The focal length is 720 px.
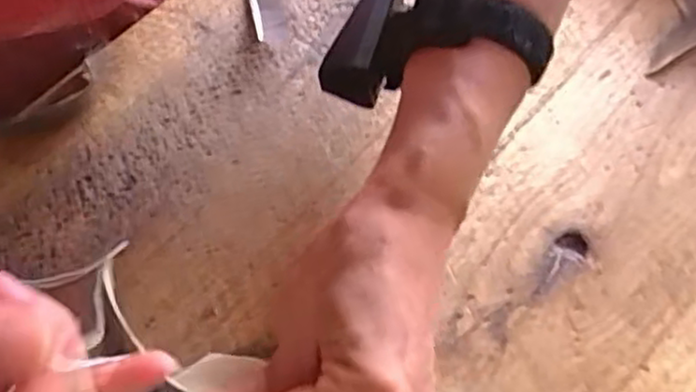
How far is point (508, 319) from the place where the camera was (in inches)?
15.01

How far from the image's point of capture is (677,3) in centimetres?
47.6

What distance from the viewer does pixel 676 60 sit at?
0.460 metres

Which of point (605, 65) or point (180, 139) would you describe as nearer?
point (180, 139)

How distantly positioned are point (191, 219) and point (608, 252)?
223mm

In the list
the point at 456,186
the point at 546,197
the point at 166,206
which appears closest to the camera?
the point at 456,186

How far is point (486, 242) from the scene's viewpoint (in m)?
0.398

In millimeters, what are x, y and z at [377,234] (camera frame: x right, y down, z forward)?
(11, 15, 302)

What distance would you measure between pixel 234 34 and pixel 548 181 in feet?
0.658

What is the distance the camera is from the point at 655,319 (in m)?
0.397

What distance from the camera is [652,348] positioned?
389mm

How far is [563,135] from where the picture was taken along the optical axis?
43.0cm

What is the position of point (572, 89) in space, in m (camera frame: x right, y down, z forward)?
(0.132, -0.065, 0.444)

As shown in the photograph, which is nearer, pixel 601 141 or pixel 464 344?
pixel 464 344

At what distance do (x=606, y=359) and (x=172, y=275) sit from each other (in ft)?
0.722

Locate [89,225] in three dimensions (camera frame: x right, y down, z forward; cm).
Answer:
(-13.5, 1.5, 36.4)

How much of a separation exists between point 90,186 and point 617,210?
288 millimetres

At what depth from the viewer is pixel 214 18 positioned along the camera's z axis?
42.5cm

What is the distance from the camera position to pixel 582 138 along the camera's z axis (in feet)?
1.413

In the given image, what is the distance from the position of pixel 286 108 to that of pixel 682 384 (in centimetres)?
24.3

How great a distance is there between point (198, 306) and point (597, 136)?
0.247 meters

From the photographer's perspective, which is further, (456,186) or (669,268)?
(669,268)

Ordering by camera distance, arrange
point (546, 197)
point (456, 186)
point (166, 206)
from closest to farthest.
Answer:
1. point (456, 186)
2. point (166, 206)
3. point (546, 197)
